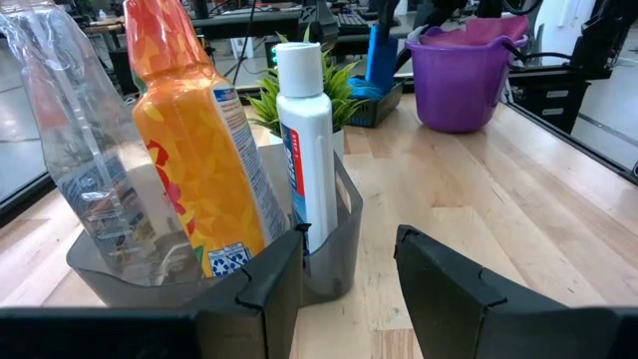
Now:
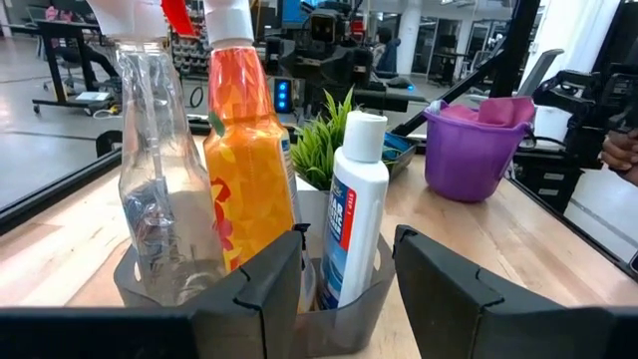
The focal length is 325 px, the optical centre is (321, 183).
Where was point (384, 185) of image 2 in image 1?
[324, 119]
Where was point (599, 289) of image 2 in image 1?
[600, 202]
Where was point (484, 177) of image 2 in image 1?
[478, 104]
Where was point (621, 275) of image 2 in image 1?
[626, 184]
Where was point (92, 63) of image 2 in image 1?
hidden
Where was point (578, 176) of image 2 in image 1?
[584, 89]
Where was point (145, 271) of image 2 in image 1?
[101, 248]
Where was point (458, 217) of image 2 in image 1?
[449, 151]
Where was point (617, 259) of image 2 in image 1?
[621, 168]
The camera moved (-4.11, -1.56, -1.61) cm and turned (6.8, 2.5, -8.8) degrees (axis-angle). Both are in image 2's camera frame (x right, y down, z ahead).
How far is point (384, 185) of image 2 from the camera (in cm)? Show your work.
Same point in image 1: (324, 119)
Lens distortion: small
With the camera's turn undone = (324, 119) rotated by (-6.8, -2.5, 8.8) degrees = (317, 158)
Disparity in x = 317 - 384 = -67 px
Pixels from centre = 317 - 321 = -4 px
Depth = (focal length × move right - pixels from centre × move ahead) / disparity = (325 × (-4.11) - (-4) × (-1.61)) / (-67) = (-1335.75 - 6.44) / (-67) = -1342.19 / (-67) = 20.0 cm
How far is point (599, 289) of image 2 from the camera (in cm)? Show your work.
Same point in image 1: (600, 202)
Lens distortion: small
With the camera's turn undone = (600, 202) rotated by (-6.8, -2.5, 8.8) degrees = (573, 281)
Disparity in x = 573 - 599 = -26 px
Pixels from centre = 573 - 321 = 252 px
Depth = (focal length × move right - pixels from centre × move ahead) / disparity = (325 × (-4.11) - 252 × (-1.61)) / (-26) = (-1335.75 - (-405.72)) / (-26) = -930.03 / (-26) = 35.8 cm
